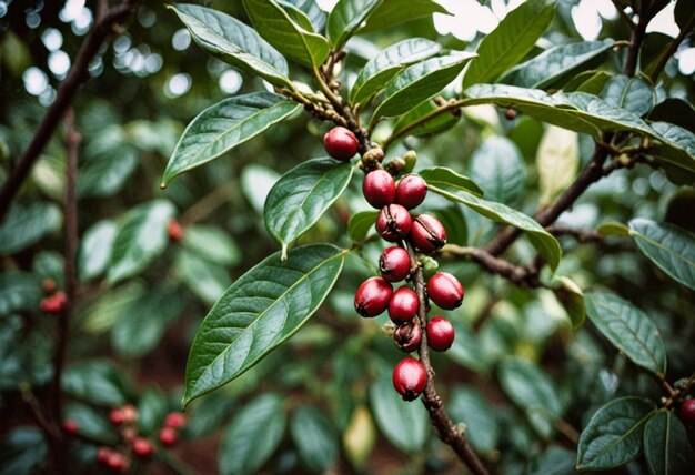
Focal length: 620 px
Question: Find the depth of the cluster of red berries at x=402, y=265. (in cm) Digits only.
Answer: 23.7

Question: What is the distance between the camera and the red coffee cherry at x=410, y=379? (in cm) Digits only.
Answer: 22.7

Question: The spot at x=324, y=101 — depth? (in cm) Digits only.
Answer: 26.7

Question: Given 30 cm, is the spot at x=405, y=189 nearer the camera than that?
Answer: Yes.

